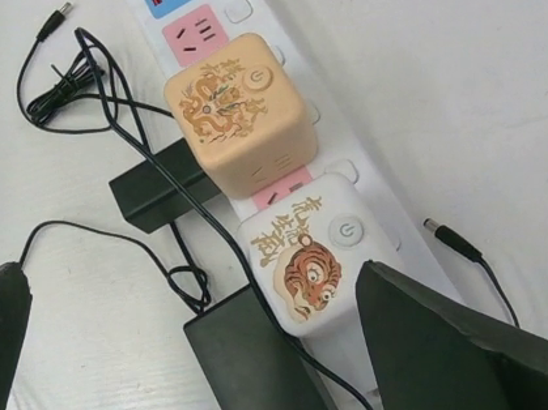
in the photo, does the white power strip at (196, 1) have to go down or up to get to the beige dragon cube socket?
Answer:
down
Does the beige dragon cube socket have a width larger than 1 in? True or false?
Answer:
true
